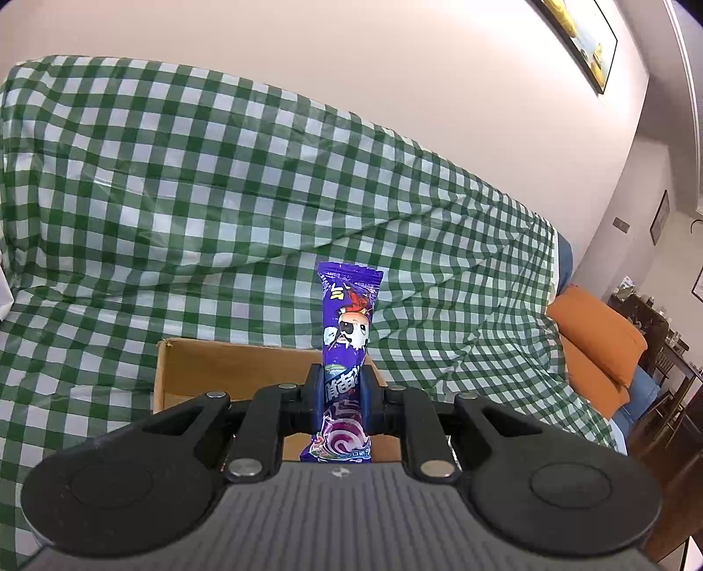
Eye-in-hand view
(1) Looking at this photo, what's the depth of the spot at pixel x=84, y=430? Use millimeters. Number only.
Solution: 290
(2) Could you work out the distance between the upright purple candy packet seen at x=346, y=333 and the spot at pixel x=480, y=33? Use millimeters. Number only.
Solution: 1016
(3) the depth at the upright purple candy packet seen at x=346, y=333? Use millimeters. Number only.
Solution: 156
(4) So how far away from us is the spot at pixel x=610, y=289 in this picture? Use millimeters. Number only.
Solution: 2249
(5) depth check: the spot at pixel x=386, y=297 vs the spot at pixel x=237, y=257, which is farther
Solution: spot at pixel x=386, y=297
